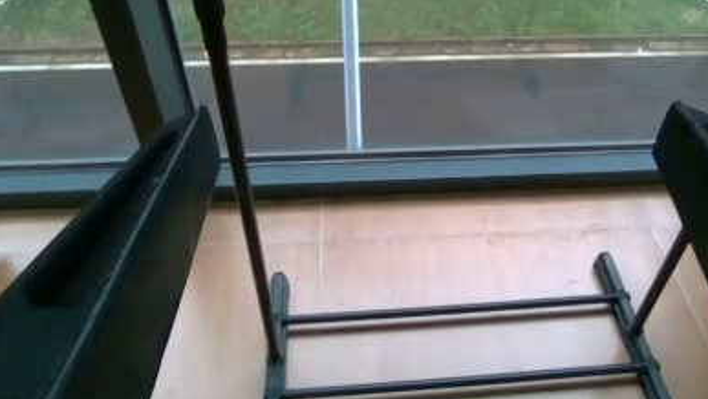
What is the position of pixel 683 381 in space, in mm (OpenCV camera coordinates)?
(448, 247, 793)

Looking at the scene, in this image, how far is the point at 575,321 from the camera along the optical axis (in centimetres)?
86.7

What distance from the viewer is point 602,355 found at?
82.7cm

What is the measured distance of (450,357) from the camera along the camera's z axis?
0.83 m

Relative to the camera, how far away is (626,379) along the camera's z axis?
2.597 ft

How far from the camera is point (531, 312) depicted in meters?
0.87

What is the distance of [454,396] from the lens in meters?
0.79

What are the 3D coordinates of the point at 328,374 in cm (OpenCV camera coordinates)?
(-3.2, 23.2, 82.1)

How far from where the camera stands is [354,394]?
788mm

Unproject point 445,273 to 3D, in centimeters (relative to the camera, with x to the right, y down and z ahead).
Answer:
(14.3, 11.3, 92.7)

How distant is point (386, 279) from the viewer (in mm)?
918

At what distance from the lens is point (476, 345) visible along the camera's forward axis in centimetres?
84.4

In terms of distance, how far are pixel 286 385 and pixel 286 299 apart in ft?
0.43
